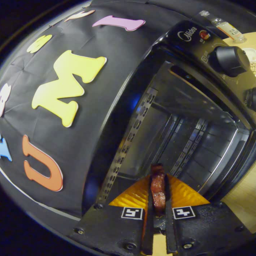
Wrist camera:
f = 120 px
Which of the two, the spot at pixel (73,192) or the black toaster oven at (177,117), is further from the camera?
Farther: the spot at pixel (73,192)

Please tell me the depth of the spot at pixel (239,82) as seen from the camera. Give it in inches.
2.6 in, roughly.

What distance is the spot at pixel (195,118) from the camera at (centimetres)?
Approximately 19.8 cm.

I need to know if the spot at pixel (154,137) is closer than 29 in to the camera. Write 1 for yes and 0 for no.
1

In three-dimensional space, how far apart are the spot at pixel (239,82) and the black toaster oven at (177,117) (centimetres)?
The distance is about 20.3 cm.

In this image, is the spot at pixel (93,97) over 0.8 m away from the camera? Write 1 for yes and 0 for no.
0

